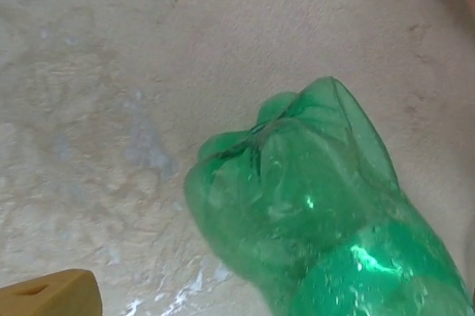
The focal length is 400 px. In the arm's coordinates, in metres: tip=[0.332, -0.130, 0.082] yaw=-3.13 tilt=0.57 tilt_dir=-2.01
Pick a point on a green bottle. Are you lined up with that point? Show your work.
Green bottle: at (297, 201)
Spot straight below the gripper: (270, 268)
Offset right in the image ≈ 0.006 m
Offset up in the image ≈ 0.018 m
Image right, in the arm's axes = (cos(yaw), sin(yaw)) = (cos(-3.13), sin(-3.13)) = (-1.000, -0.012)
Image up, in the arm's axes = (-sin(yaw), cos(yaw)) = (0.012, -1.000)
Move = offset right × image right + offset up × image up = 0.006 × (-1.000, -0.012) + 0.018 × (0.012, -1.000) = (-0.006, -0.018) m
New position = tip + move = (0.332, -0.130) + (-0.006, -0.018) = (0.326, -0.148) m
Distance to move = √((-0.006)² + (-0.018)²) = 0.019 m
Lined up (within 0.02 m)? 0.019 < 0.02, so yes
